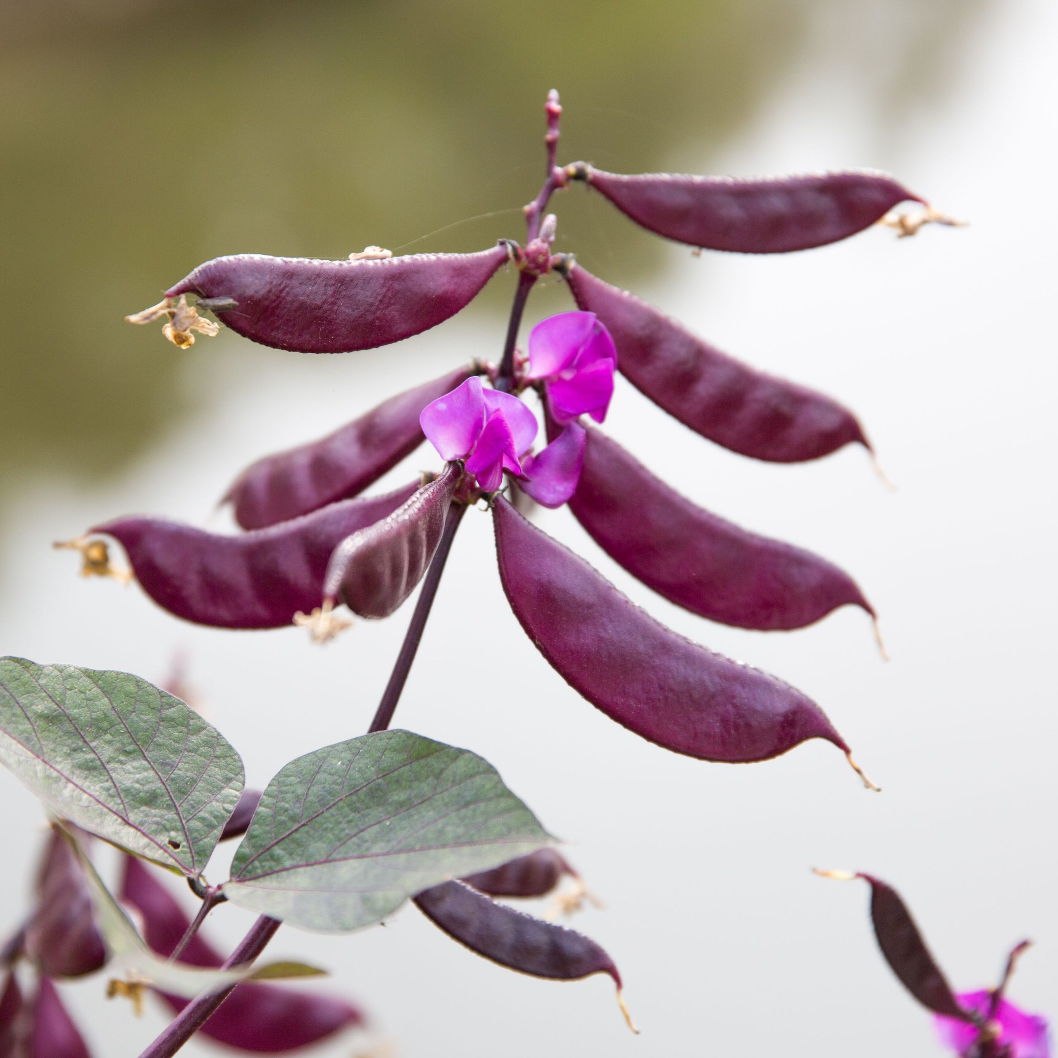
camera-to-green leaf at (x=373, y=830) distance:
12.2 inches
z offset point (x=650, y=330) from the magenta flower at (x=503, y=442):
2.7 inches
the plant stem at (x=418, y=622) camera distance:
13.8 inches
